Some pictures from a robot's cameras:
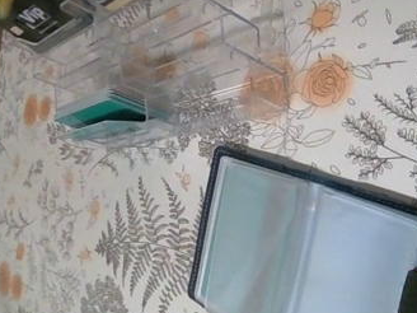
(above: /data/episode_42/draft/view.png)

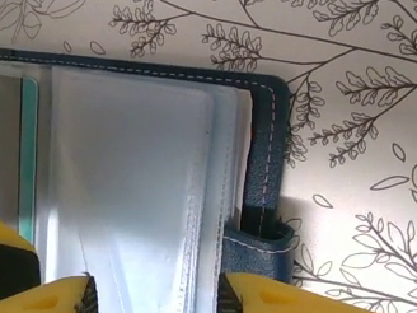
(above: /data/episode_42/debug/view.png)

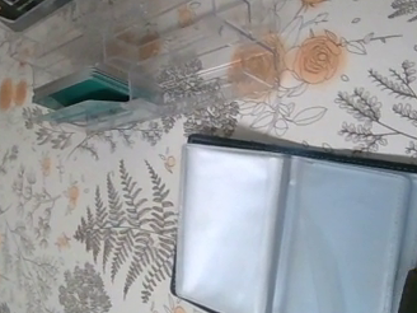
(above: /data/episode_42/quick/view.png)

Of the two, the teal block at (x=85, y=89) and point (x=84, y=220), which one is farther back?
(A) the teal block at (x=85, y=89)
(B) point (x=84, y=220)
B
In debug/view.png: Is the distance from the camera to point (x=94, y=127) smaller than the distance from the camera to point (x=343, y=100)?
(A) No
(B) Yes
A
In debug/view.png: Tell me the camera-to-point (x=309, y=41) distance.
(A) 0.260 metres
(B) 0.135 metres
B
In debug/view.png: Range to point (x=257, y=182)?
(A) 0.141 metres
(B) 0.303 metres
A
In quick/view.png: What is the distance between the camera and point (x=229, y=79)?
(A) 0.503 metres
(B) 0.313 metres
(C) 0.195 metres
B
